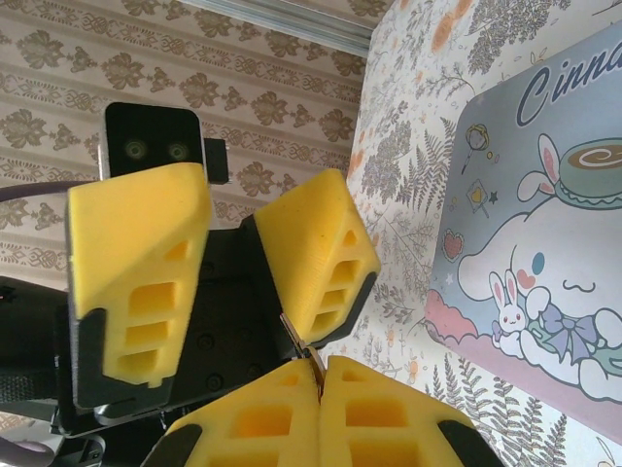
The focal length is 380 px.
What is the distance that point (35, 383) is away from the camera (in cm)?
17.7

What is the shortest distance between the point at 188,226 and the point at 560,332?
0.399 feet

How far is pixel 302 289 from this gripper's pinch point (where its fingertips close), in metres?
0.037

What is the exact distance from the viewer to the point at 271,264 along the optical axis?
0.478 ft

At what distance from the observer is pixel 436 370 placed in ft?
1.020

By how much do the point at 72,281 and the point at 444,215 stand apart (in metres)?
0.175

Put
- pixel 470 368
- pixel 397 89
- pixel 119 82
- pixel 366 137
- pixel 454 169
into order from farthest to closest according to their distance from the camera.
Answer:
pixel 119 82
pixel 366 137
pixel 397 89
pixel 470 368
pixel 454 169

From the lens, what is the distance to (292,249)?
13.1 centimetres

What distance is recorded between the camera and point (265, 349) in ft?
0.496

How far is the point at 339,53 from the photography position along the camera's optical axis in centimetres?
77.1

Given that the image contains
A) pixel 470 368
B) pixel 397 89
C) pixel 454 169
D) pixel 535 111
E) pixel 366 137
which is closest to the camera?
pixel 535 111

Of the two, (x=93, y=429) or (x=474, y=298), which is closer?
(x=93, y=429)

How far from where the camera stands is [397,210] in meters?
0.446

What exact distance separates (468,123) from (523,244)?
3.15 inches

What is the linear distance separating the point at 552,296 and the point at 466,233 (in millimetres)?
58

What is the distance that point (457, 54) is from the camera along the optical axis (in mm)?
375

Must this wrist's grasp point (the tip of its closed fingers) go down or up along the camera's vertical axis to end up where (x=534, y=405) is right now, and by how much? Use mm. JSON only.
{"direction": "down", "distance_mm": 63}

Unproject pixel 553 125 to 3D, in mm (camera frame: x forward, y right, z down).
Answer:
(142, 90, -41)

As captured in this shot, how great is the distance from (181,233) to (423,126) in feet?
1.276

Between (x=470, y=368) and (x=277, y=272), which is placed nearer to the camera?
(x=277, y=272)

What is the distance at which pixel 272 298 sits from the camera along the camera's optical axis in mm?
148

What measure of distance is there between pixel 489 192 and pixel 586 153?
4.8 centimetres

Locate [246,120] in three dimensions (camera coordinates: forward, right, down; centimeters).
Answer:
(73.0, -13.0, -21.8)

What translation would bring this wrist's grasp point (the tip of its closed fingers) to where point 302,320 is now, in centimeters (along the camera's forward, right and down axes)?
(3.5, -0.5, -0.6)

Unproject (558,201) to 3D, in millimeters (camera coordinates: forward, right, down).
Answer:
(134, 87, -11)

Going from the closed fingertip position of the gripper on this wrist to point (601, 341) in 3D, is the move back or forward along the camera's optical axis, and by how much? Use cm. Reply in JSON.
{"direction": "forward", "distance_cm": 1.7}

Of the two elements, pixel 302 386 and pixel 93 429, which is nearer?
pixel 302 386
